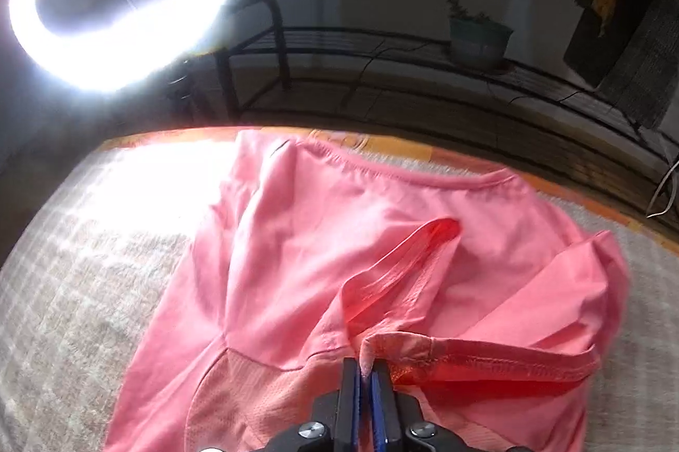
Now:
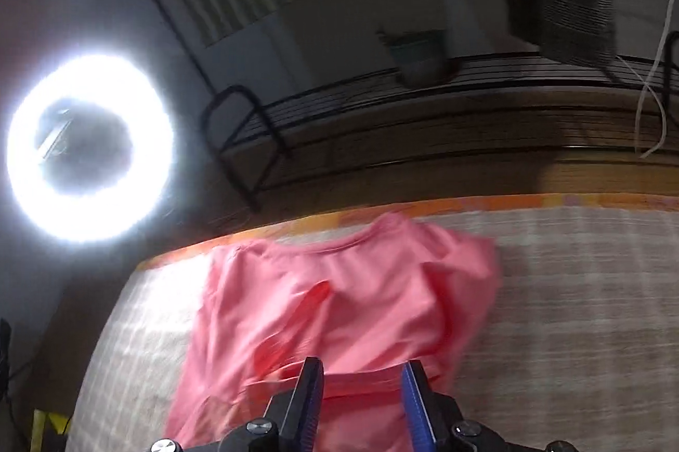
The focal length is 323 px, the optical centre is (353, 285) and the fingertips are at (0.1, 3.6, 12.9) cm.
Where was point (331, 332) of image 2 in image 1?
[451, 287]
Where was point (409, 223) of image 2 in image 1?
[530, 190]
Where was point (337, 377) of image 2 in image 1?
[508, 351]
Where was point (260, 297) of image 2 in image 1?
[324, 212]
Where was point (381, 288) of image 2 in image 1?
[506, 251]
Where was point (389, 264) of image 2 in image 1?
[512, 227]
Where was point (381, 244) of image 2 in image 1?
[497, 200]
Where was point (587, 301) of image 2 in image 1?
[664, 325]
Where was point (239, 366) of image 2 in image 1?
[302, 305]
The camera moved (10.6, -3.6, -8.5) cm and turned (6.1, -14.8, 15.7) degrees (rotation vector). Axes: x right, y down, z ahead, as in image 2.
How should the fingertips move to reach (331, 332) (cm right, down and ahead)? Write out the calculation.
Match in image 1: (451, 287)
Lens distortion: small
Corrected for the turn = (451, 287) rotated by (-6.1, 14.8, -15.7) degrees = (553, 281)
Parallax in x = 553 − 331 = 222 px
Pixels from centre = 553 − 353 = 200 px
Depth = (focal length × move right − pixels from centre × move ahead) ÷ parallax = (323 × 10.6 − 200 × (-8.5)) ÷ 222 = (3423.8 − (-1700)) ÷ 222 = 5123.8 ÷ 222 = 23.1 cm
Right of the camera = (x − centre x) × depth ÷ focal length = (331 − 353) × 23.1 ÷ 323 = -1.6 cm
Down from the camera = (y − centre y) × depth ÷ focal length = (332 − 285) × 23.1 ÷ 323 = 3.4 cm
From the fingertips = (right, down, depth) − fingertips = (-1.6, 3.4, 23.1) − (0.1, 3.6, 12.9) = (-1.7, -0.2, 10.2) cm
Between the fingers? no
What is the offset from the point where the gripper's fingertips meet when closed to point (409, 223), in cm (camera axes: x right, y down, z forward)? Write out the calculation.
Match in image 1: (530, 190)
Lens distortion: too large to triangulate
Estimated depth ≈ 25.2 cm
Right of the camera ≈ 4.5 cm
Down from the camera ≈ -5.0 cm
From the fingertips = (right, down, depth) − fingertips = (4.5, -5.0, 25.2) − (0.1, 3.6, 12.9) = (4.4, -8.6, 12.3) cm
Between the fingers? no
